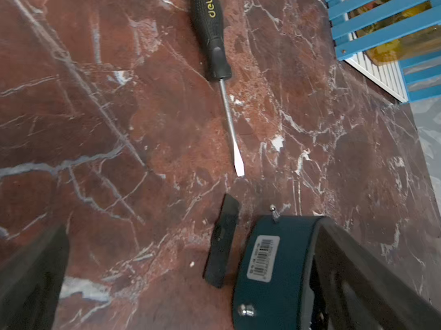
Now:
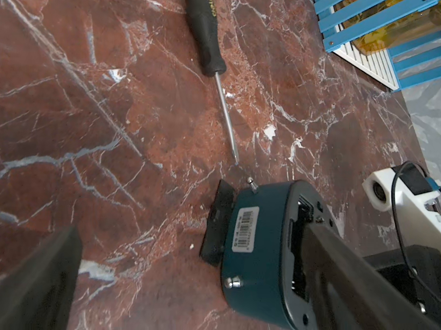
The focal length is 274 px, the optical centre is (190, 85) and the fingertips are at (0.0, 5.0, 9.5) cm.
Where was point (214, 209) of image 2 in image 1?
[218, 226]
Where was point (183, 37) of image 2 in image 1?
[193, 39]
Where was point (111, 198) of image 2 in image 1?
[109, 211]
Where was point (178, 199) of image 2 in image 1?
[180, 213]
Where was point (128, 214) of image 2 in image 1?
[127, 228]
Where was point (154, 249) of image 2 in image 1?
[152, 267]
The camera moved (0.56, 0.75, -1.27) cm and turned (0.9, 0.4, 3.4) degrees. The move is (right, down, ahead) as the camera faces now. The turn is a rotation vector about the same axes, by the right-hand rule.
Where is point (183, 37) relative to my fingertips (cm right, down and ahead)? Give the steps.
In image 1: (193, 39)
Lens distortion: small
Without the rotation = (193, 39) rotated by (-0.9, -0.4, -3.4) degrees = (188, 43)
Parallax in y = 43 - 37 = 6 px, too small to triangulate
Depth by eye ≈ 25.2 cm
Right of the camera ≈ -0.7 cm
Down from the camera ≈ -4.1 cm
From the fingertips = (right, down, depth) - fingertips = (-0.7, -4.1, 25.2) - (0.0, 5.0, 9.5) = (-0.7, -9.1, 15.7) cm
Between the fingers? no
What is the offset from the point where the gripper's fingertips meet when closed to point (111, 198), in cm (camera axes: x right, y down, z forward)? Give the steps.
In image 1: (109, 211)
Lens distortion: small
Without the rotation = (109, 211) rotated by (-0.9, -0.4, -3.4) degrees = (114, 221)
Parallax in y = 221 - 198 = 23 px
Pixels from centre = 221 - 85 = 136 px
Depth = (focal length * move down - pixels from centre * move ahead) / parallax = (274 * 0.75 - 136 * (-1.27)) / 23 = (205.5 - (-172.72)) / 23 = 378.22 / 23 = 16.4 cm
Right of the camera ≈ -4.8 cm
Down from the camera ≈ 6.4 cm
From the fingertips = (right, down, depth) - fingertips = (-4.8, 6.4, 16.4) - (0.0, 5.0, 9.5) = (-4.8, 1.4, 6.9) cm
Between the fingers? no
